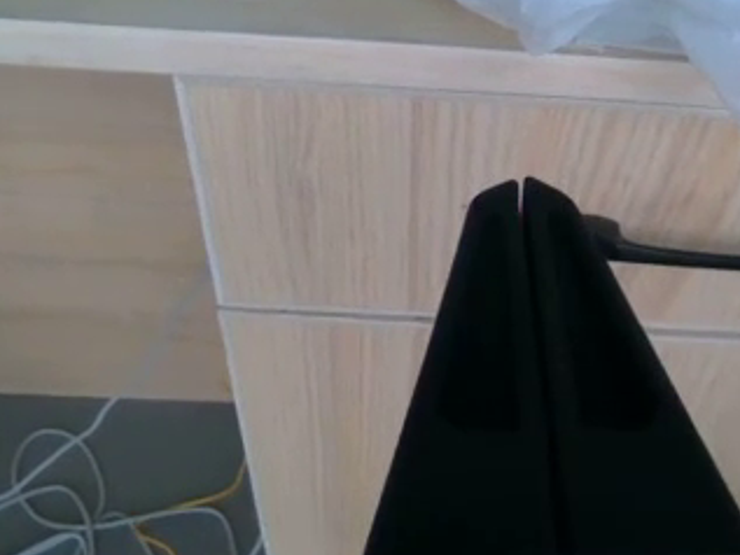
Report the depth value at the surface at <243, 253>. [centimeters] Around 33.1 centimeters.
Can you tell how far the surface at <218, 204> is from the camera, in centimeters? It's about 31.5 centimeters away.
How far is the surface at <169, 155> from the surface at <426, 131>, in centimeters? About 68.1 centimeters, straight-line.
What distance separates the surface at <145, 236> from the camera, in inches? That's 39.4 inches.
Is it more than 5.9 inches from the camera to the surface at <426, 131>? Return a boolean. True
